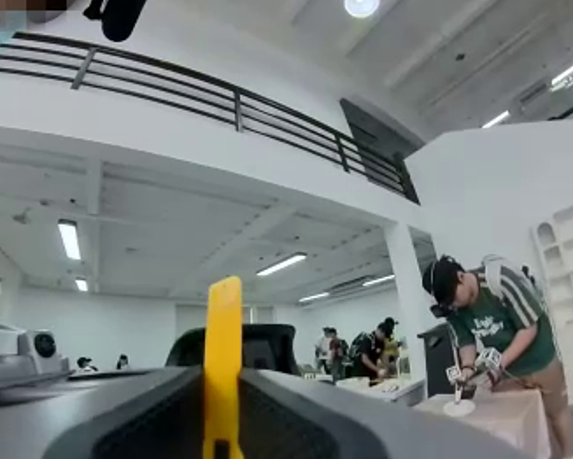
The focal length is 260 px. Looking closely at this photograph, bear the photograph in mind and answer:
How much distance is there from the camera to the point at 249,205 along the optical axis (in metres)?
2.995

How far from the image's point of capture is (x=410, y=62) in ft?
16.396

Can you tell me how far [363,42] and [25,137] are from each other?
5599 millimetres

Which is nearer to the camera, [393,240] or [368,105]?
[393,240]

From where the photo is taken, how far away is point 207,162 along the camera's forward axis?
1982 millimetres

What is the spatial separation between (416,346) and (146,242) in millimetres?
3675

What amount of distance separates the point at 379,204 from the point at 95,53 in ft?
11.533

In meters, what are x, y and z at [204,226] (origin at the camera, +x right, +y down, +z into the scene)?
(-1.039, -0.040, 3.247)

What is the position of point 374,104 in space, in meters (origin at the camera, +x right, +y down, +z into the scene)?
(1.719, -2.364, 4.884)

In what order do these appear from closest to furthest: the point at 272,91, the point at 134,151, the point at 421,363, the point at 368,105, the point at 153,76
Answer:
the point at 134,151 < the point at 153,76 < the point at 421,363 < the point at 272,91 < the point at 368,105

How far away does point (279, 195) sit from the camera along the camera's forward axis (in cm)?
252.8

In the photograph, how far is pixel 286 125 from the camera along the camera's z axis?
3.176 metres

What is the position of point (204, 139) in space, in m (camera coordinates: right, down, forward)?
(-0.651, -0.750, 2.043)

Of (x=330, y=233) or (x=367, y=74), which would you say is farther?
(x=367, y=74)

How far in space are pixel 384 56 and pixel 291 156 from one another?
412.4cm

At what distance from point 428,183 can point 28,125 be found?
15.614 ft

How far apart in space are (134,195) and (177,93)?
1.121 meters

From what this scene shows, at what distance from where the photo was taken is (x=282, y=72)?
3.776m

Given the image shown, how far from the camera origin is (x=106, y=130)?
1545 mm

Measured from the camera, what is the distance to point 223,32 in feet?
11.111

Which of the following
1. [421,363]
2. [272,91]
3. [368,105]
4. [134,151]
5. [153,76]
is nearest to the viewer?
[134,151]

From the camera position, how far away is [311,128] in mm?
3450

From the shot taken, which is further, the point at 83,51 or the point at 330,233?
the point at 330,233
